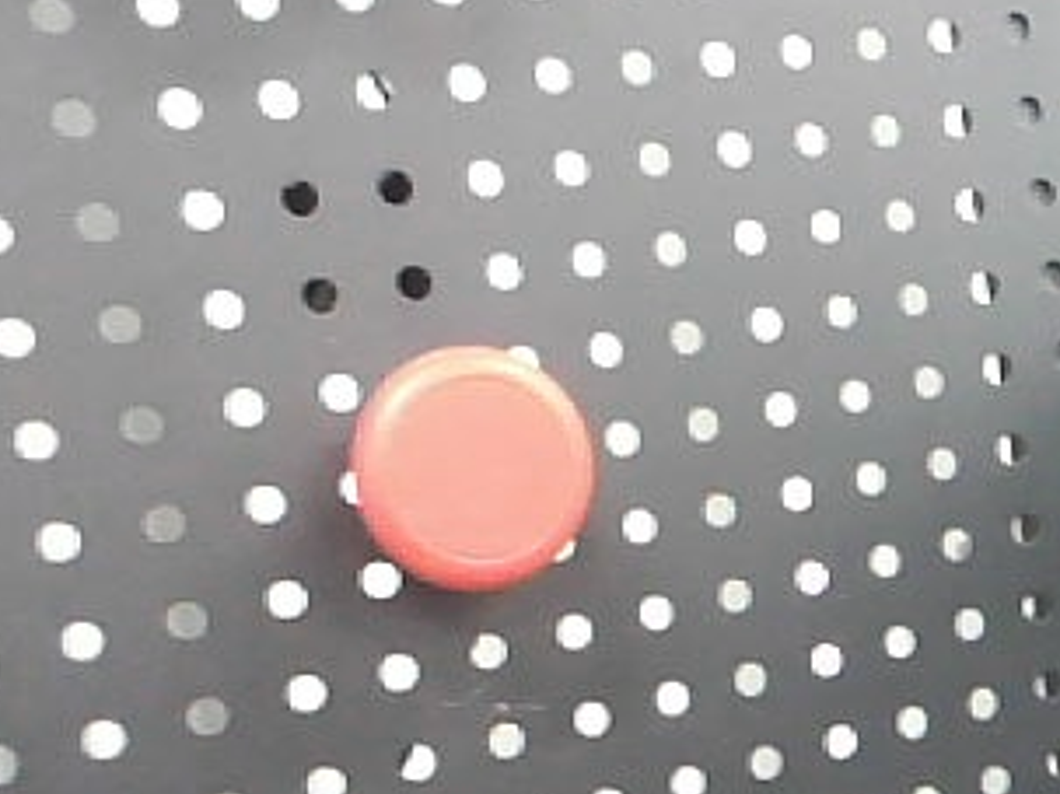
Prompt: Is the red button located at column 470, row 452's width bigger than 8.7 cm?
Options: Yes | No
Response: No

